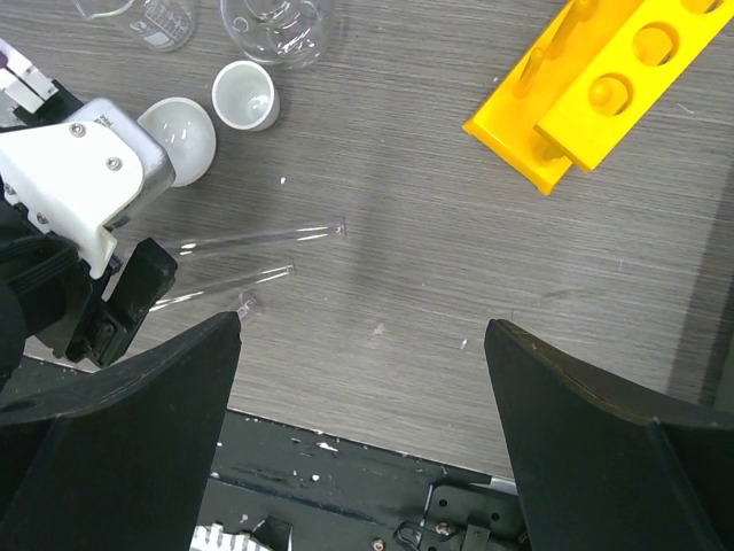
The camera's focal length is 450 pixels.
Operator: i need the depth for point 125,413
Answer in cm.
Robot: Approximately 8.1 centimeters.
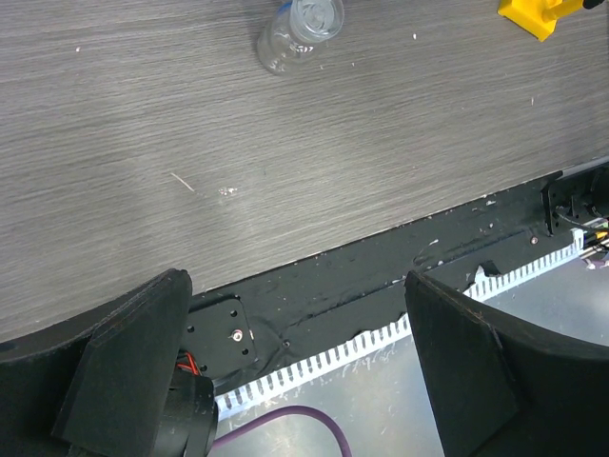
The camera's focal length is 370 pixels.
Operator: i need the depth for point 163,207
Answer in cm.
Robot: Approximately 32.0 centimeters.
